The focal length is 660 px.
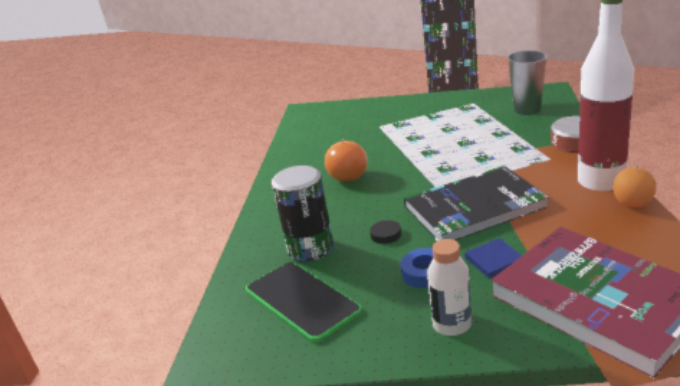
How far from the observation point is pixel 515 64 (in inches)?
47.66

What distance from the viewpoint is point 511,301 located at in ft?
2.576

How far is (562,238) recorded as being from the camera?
846mm

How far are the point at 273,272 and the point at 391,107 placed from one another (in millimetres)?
588

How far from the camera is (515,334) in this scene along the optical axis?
0.742 meters

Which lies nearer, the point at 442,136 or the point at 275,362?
the point at 275,362

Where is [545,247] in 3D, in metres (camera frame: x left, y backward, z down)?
(-0.270, -0.836, 0.071)

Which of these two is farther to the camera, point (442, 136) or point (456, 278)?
point (442, 136)

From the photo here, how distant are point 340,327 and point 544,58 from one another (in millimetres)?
718

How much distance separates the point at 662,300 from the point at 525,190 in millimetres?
310

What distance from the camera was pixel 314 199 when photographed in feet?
2.937

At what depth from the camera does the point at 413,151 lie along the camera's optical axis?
1.190 meters

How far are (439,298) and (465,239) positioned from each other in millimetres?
204

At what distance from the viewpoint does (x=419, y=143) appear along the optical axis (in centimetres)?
121.8

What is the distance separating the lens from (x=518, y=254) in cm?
85.8

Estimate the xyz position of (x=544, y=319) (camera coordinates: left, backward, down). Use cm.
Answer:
(-24.1, -75.0, 14.9)
